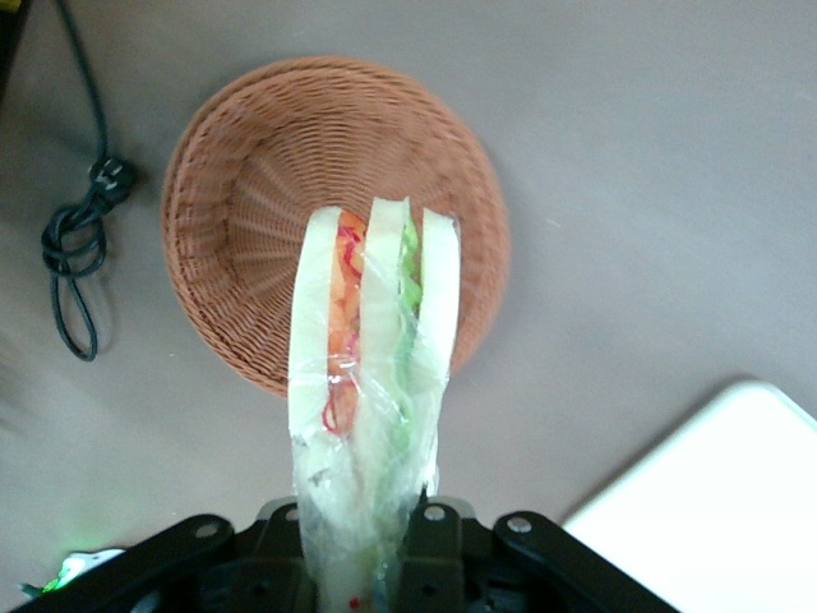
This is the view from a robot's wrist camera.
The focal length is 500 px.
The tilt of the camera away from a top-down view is 19 degrees.
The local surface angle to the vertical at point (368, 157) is 88 degrees.
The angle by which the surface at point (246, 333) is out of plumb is 33 degrees.
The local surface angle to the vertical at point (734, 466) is 89 degrees.
